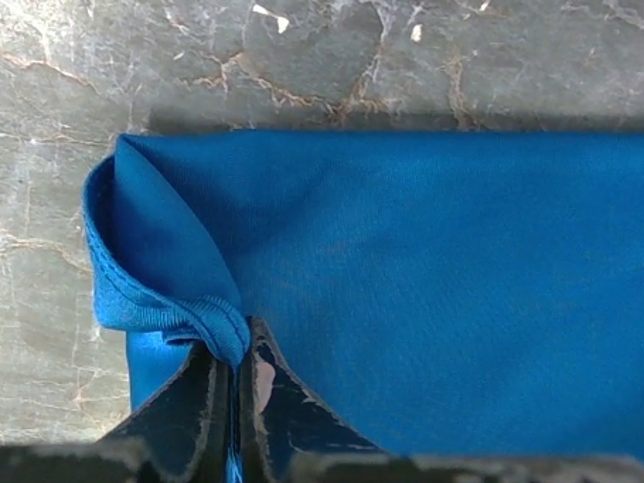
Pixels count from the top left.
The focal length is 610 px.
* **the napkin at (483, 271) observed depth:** 7.2 inches.
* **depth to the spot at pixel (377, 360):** 7.6 inches.
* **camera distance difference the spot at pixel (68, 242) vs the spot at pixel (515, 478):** 5.2 inches.
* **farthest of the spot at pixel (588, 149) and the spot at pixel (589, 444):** The spot at pixel (589, 444).
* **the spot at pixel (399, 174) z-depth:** 6.4 inches.
